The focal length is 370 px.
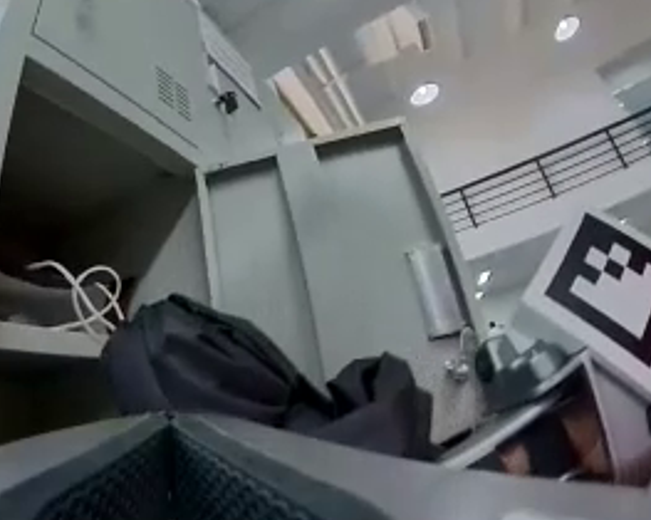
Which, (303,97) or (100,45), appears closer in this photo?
(100,45)

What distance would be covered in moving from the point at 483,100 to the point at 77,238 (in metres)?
7.396

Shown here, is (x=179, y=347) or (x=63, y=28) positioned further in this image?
(x=63, y=28)

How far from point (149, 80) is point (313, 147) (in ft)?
0.689

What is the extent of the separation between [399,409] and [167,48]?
52.1cm

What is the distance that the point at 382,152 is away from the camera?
43.8cm

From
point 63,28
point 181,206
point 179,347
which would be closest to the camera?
point 179,347

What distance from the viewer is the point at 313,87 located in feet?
17.672

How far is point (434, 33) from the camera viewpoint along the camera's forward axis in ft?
17.308

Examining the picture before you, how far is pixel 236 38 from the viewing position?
1860mm

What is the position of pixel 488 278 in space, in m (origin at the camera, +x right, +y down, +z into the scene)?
(3.130, 0.361, 7.502)

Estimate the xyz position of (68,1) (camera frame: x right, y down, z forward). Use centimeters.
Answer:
(-24.1, -27.5, 26.9)

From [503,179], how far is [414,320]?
275.93 inches

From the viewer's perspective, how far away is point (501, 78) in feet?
20.772

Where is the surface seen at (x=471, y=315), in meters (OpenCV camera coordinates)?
(0.138, 0.052, 0.370)

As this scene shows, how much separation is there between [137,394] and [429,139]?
725.1cm

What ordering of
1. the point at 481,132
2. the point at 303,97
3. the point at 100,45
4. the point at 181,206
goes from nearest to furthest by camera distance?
the point at 100,45 → the point at 181,206 → the point at 303,97 → the point at 481,132

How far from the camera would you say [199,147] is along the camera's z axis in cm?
44.2

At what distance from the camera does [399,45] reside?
537.0 centimetres

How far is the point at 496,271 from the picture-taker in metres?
7.286

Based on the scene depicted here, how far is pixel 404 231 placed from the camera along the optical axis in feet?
1.339

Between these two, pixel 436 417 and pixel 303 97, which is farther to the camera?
pixel 303 97

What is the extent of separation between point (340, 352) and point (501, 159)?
22.883ft
